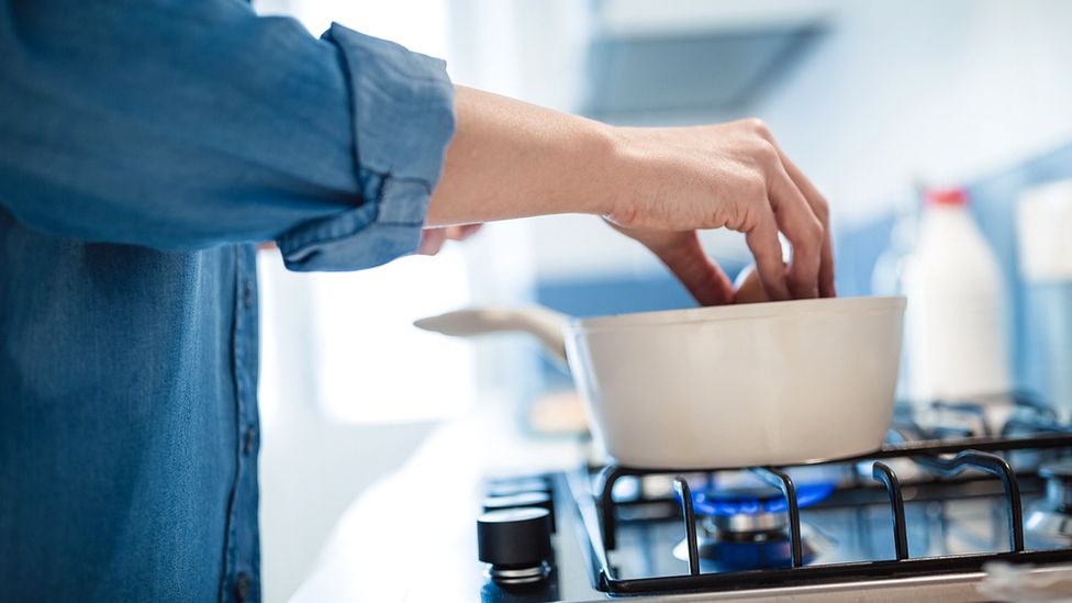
Please report the distance between the lens and the burner cap at x=749, y=524.
[A] 430 millimeters
[B] 130 millimeters
[C] 782 millimeters
[D] 236 millimeters

C

In terms of depth, which comes first from the camera: the shirt cuff or the pan rim?
[A] the shirt cuff
[B] the pan rim

A

If I'm looking through this camera, how far away is the saucepan at x=724, y=379?
[A] 738 millimeters
[B] 1364 millimeters

A

Checking: how far is the point at x=646, y=357 from my camera right now?
[A] 1587 millimeters
[B] 751 millimeters

B

